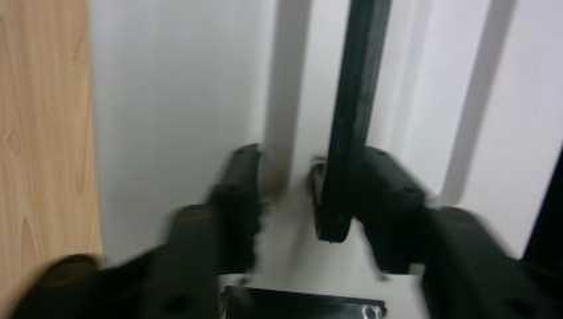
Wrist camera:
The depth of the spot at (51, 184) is 26.4 cm.
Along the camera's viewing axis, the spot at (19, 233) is 27.7 cm out.
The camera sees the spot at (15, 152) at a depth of 25.6 cm.
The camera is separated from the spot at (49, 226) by 27.5 cm.
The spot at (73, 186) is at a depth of 26.5 cm.
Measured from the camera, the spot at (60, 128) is 25.1 cm away.
